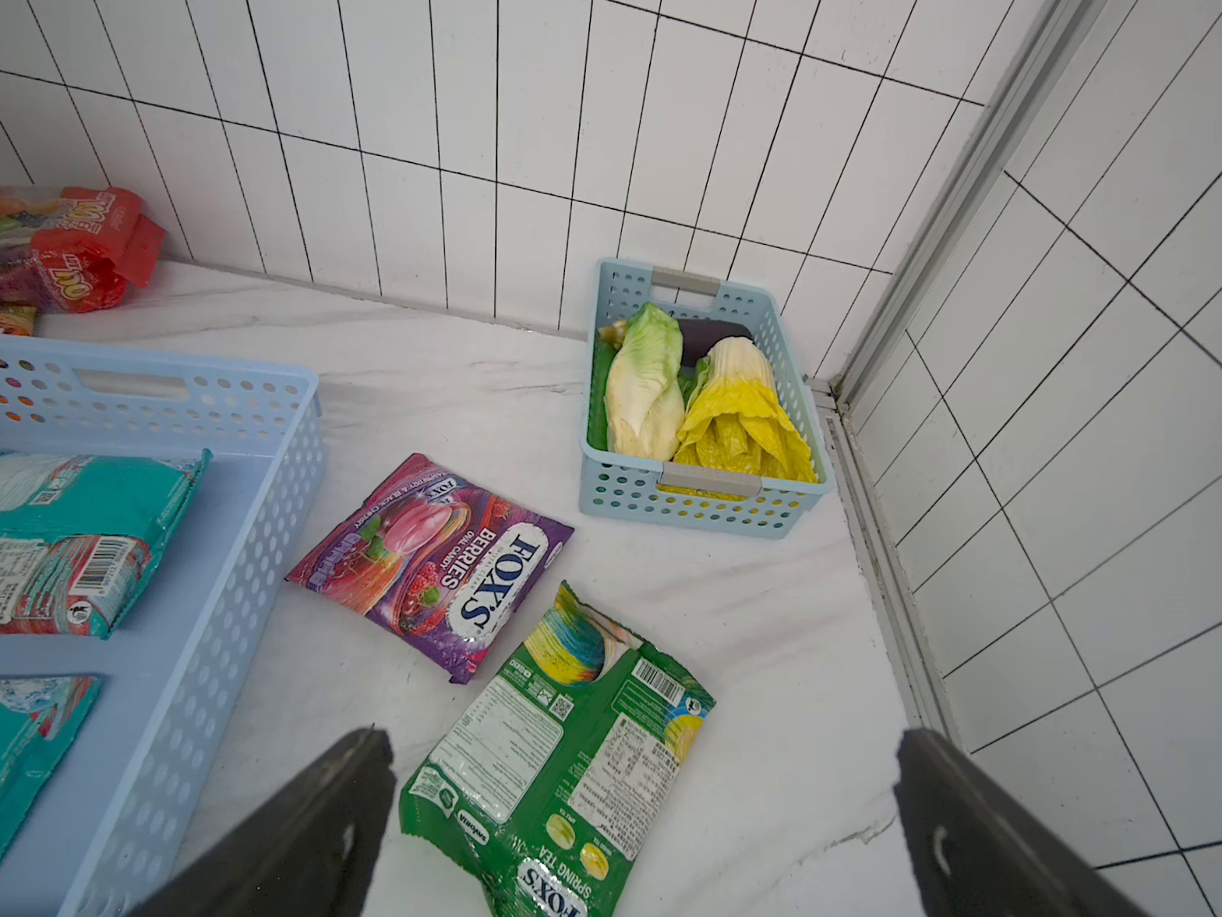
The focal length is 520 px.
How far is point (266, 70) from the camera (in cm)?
48.5
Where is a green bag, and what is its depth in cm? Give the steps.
Location: (565, 768)
Edge pixels: (473, 704), (646, 838)
Size in the image = sqrt((646 - 473)^2 + (838 - 704)^2) = 219 px
Actual size: about 12.7 cm
Distance = focal length * actual size / size in the image = 520 * 12.7 / 219 = 30.2 cm
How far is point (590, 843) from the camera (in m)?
0.296
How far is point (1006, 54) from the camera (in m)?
0.454
